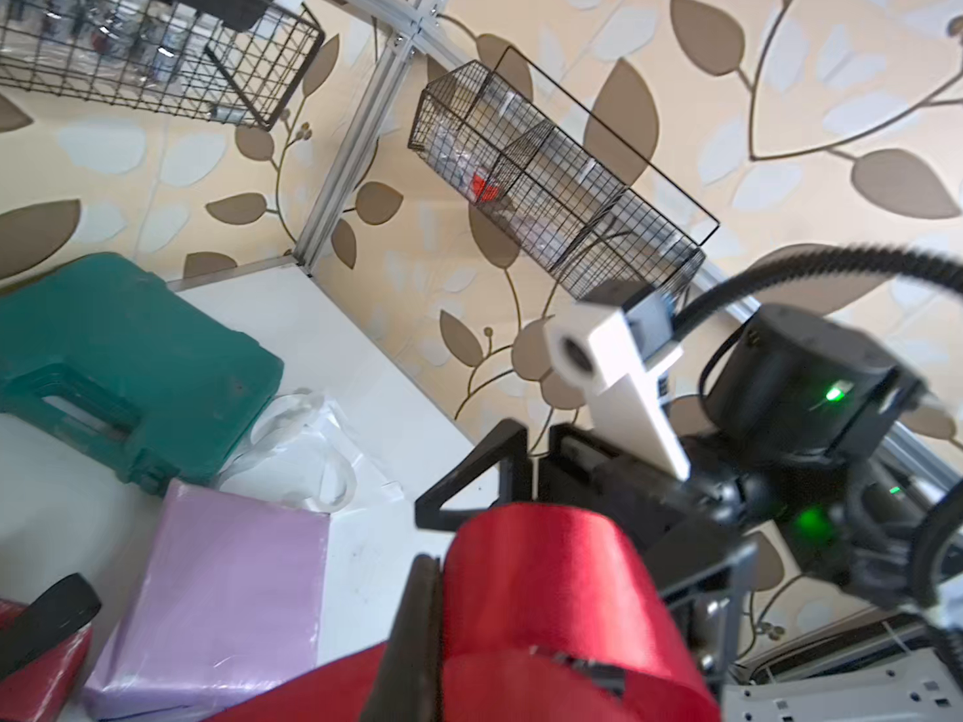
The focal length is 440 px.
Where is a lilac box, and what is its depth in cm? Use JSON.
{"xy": [215, 635], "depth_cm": 30.7}
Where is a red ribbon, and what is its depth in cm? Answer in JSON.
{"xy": [512, 567], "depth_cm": 7.5}
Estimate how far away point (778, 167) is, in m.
0.528
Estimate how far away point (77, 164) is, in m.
0.423
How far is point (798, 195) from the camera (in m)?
0.526
